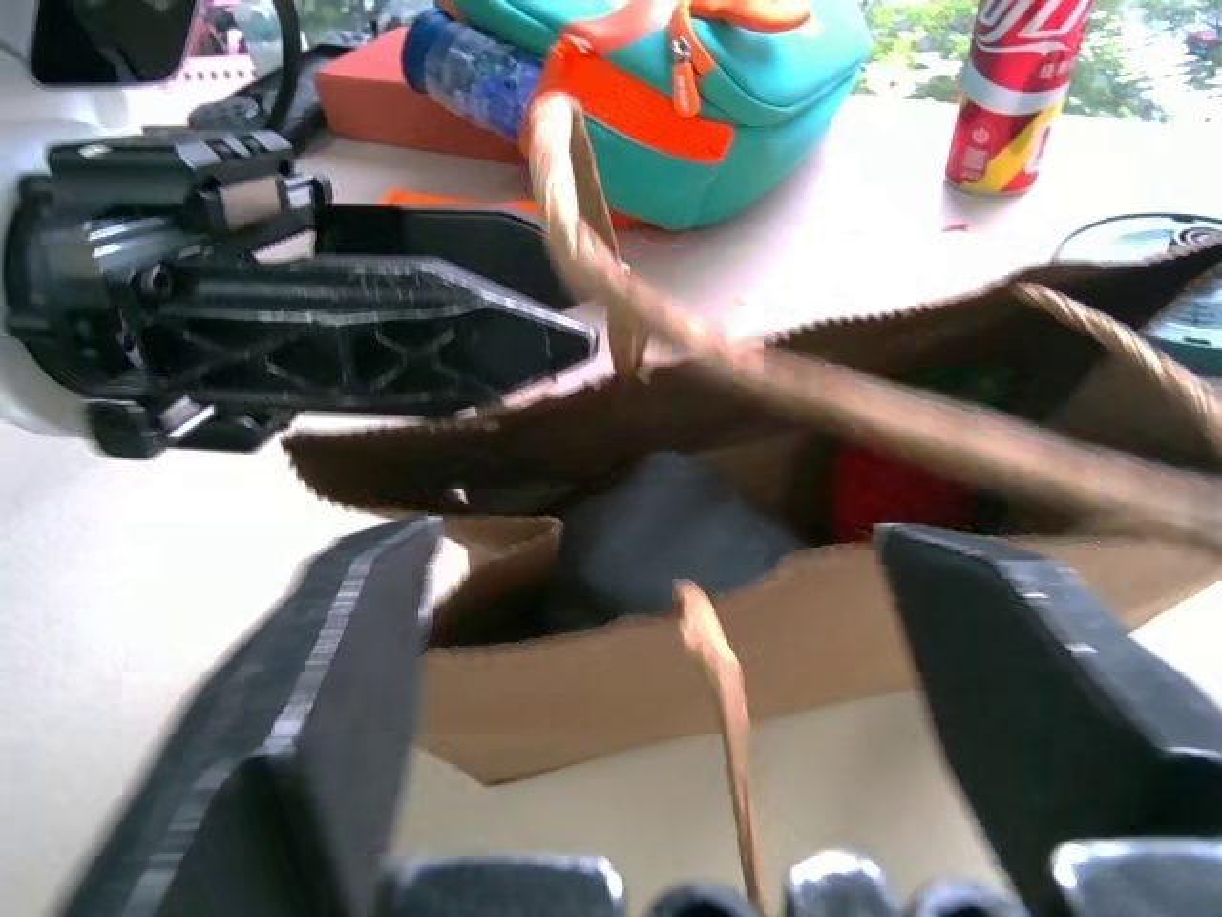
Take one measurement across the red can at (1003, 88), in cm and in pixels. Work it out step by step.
Actual size ~ 5.6 cm
Opposite edges: (961, 78), (1062, 103)
Size in the image = sqrt((1062 - 961)**2 + (103 - 78)**2) = 104 px
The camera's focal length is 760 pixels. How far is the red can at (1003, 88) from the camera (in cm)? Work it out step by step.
Depth = focal length * actual size / size in the image = 760 * 5.6 / 104 = 40.9 cm
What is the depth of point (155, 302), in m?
0.13
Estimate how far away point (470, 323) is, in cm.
12.9
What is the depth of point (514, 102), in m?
0.41
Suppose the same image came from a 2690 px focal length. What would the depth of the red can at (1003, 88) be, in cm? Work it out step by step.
Depth = focal length * actual size / size in the image = 2690 * 5.6 / 104 = 144.8 cm
